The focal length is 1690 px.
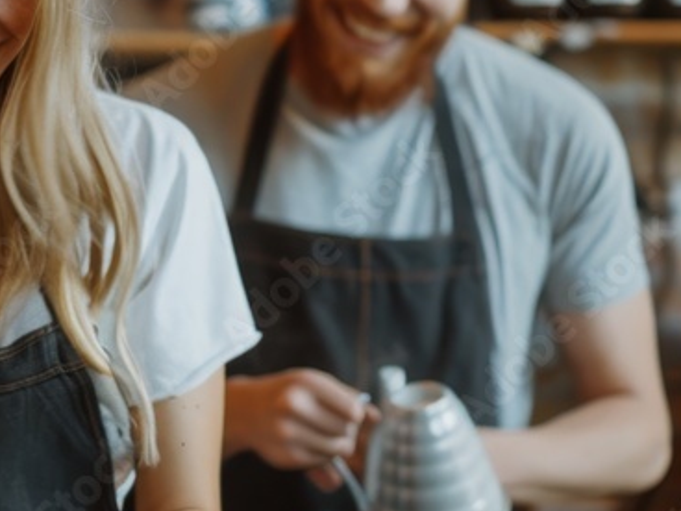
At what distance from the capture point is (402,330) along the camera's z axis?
2.06 metres

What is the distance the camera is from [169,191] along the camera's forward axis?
56.7 inches

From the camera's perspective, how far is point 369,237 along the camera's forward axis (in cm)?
205

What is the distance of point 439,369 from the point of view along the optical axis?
2.08 meters

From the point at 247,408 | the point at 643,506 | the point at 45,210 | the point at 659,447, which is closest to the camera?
the point at 45,210

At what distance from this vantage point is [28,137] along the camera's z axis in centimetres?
138

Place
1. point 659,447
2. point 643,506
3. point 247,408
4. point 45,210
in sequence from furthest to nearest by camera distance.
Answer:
1. point 643,506
2. point 659,447
3. point 247,408
4. point 45,210

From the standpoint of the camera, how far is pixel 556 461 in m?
1.99

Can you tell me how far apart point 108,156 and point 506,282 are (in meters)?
0.79

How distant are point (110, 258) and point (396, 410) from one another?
403 millimetres

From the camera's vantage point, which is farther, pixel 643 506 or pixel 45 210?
pixel 643 506

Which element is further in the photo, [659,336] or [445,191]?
[659,336]

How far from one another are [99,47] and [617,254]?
72 centimetres

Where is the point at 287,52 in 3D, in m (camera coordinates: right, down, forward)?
(-0.07, -0.26, 2.13)

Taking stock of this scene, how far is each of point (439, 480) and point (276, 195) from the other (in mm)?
520

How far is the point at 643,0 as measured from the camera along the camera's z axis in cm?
276

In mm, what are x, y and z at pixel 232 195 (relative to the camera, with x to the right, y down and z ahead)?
(-132, -73, 2069)

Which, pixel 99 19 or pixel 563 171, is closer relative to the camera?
pixel 563 171

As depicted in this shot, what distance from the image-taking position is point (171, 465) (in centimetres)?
139

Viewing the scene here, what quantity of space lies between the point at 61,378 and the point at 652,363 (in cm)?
96

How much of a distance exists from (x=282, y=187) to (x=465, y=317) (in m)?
0.27

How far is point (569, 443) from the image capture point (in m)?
2.01

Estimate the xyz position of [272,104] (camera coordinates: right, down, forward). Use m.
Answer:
(-0.08, -0.19, 2.09)
